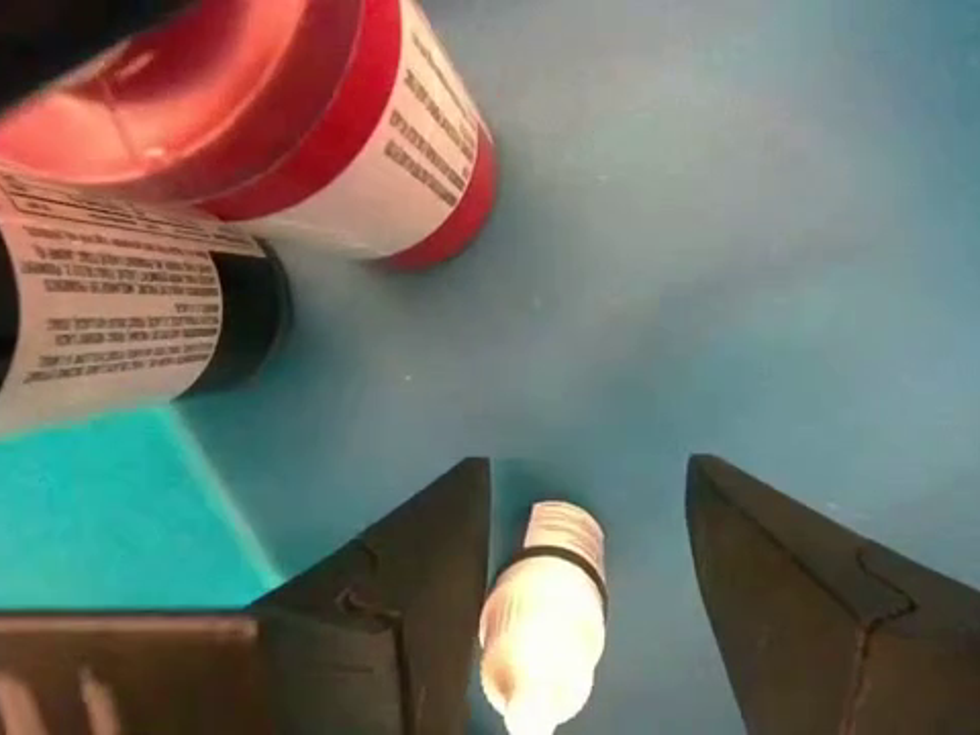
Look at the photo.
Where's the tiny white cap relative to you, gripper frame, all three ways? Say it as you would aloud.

One centimetre left, zero centimetres down and three centimetres back

